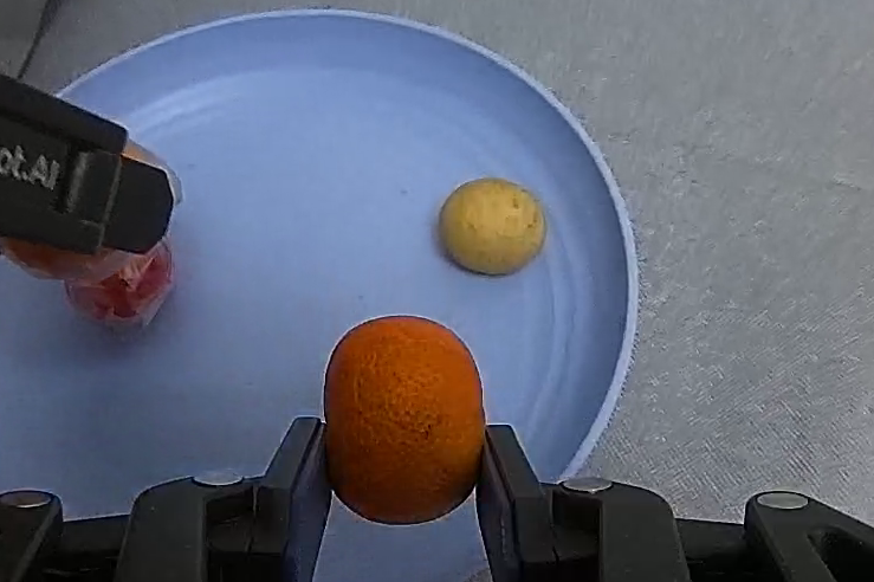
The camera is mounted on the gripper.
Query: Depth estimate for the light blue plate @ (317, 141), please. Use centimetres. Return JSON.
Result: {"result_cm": 27.4}
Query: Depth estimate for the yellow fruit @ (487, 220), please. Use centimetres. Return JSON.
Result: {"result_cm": 23.3}
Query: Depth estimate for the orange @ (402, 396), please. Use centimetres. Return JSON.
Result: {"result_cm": 12.8}
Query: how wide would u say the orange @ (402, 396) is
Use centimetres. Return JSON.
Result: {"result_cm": 2.4}
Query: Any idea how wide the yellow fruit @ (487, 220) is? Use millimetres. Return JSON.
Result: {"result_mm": 29}
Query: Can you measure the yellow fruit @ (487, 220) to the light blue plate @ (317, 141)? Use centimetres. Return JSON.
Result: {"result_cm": 6.9}
